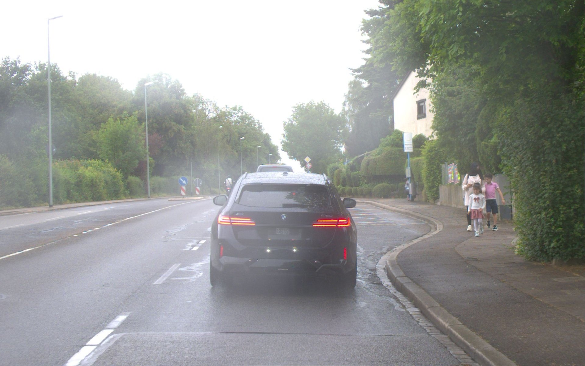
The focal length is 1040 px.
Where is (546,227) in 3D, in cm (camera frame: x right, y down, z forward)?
(362, 67, 1474)

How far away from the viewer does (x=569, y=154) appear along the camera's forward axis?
1436 centimetres

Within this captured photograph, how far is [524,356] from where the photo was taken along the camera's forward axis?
8.34 m

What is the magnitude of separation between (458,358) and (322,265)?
11.7 feet

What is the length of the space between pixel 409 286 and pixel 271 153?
2.74m

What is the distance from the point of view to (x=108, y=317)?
36.0ft

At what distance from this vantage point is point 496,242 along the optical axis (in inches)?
805

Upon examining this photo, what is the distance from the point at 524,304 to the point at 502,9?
5.62 meters

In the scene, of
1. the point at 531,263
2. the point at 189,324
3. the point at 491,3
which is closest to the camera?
the point at 189,324

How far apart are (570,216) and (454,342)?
5.38 meters

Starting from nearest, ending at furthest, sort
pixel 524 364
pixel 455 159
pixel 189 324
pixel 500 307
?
pixel 524 364
pixel 500 307
pixel 189 324
pixel 455 159

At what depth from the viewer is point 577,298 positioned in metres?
11.4

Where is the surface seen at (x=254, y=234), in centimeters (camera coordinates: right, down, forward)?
(-42, 64, 1231)

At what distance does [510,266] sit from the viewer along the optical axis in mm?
15024

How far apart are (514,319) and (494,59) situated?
21.6 feet

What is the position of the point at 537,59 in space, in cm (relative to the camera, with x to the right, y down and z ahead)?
(371, -179, 1566)

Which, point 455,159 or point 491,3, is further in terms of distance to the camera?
point 455,159

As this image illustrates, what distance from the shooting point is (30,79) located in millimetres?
55896

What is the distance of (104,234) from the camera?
26122 mm

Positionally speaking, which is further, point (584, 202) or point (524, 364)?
point (584, 202)

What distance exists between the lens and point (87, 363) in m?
8.41

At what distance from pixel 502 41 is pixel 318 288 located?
5.07 metres

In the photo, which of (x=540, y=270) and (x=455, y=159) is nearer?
(x=540, y=270)
